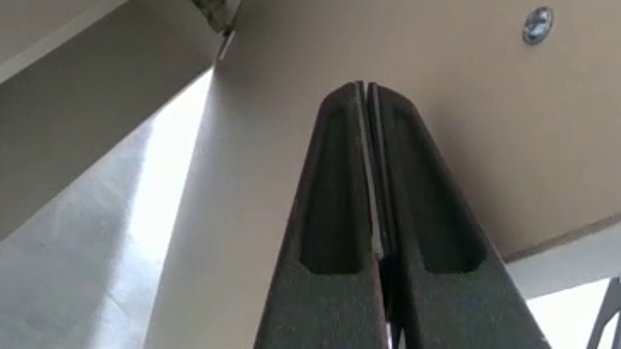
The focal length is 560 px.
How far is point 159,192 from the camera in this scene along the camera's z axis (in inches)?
29.54

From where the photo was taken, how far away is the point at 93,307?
2.174 ft

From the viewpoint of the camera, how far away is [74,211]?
691mm

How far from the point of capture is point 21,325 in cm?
62.2

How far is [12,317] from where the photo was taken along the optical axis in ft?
2.038

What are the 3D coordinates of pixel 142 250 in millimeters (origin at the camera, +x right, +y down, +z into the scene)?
(-208, 94, 712)

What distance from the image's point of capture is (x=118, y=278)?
0.686 m

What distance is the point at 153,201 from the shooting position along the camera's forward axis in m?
0.741

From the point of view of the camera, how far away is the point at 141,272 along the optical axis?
70.4 cm

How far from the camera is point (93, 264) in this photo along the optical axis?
2.222 ft
